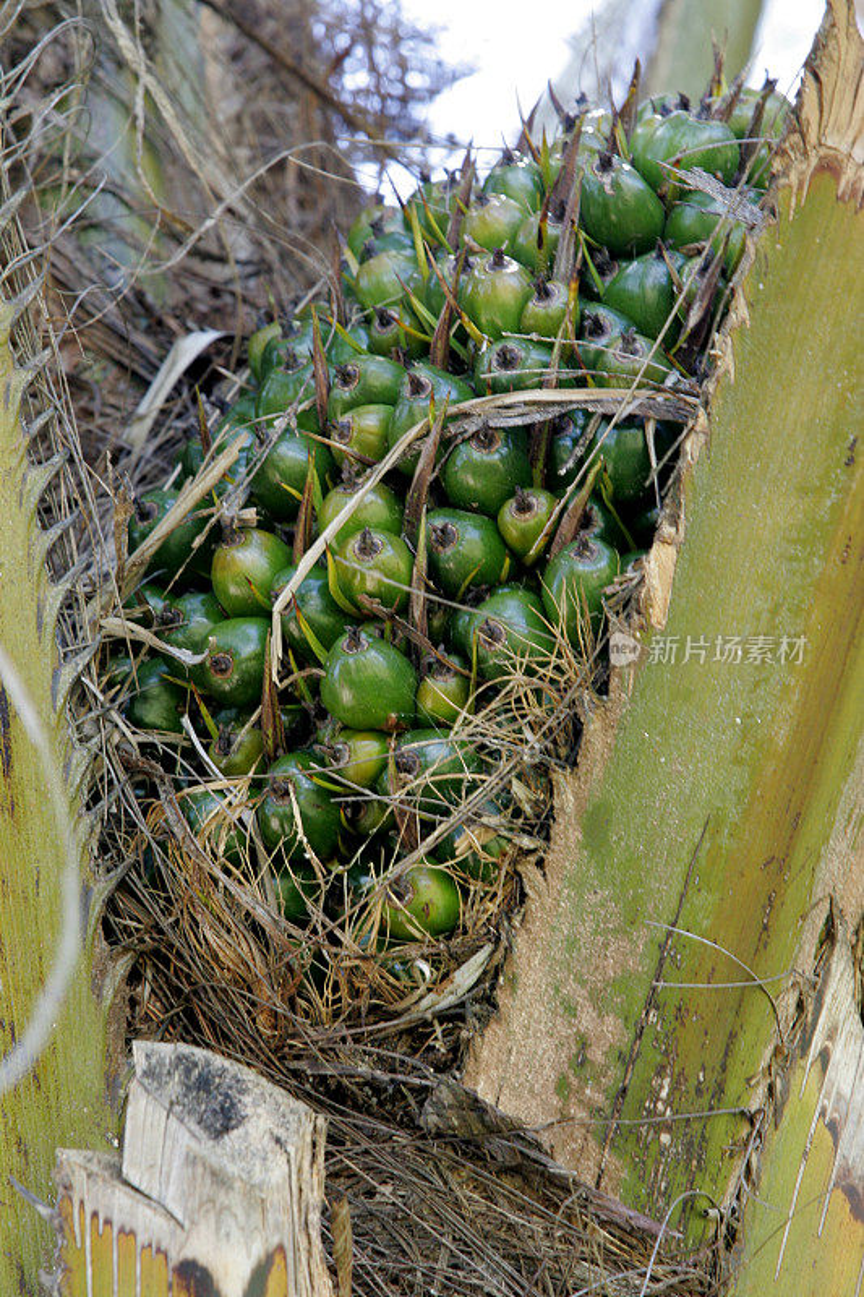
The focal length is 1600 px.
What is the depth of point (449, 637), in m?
0.643
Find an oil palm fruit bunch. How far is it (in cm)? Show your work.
Location: (436, 498)
Edge pixels: (235, 855), (663, 96)
Span in pixels = sqrt((663 - 235)^2 + (855 - 96)^2) = 871 px
Physical span: about 35.1 cm
Depth = focal length * physical span / span in pixels = 1600 * 35.1 / 871 = 64.5 cm
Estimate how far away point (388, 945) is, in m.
0.615
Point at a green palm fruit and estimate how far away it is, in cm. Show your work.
Location: (297, 811)
Edge pixels: (287, 754), (307, 856)
Span in pixels = sqrt((307 - 287)^2 + (856 - 754)^2) = 104 px
Physical span: about 4.0 cm
Depth = focal length * physical span / span in pixels = 1600 * 4.0 / 104 = 61.5 cm
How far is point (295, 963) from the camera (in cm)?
60.6
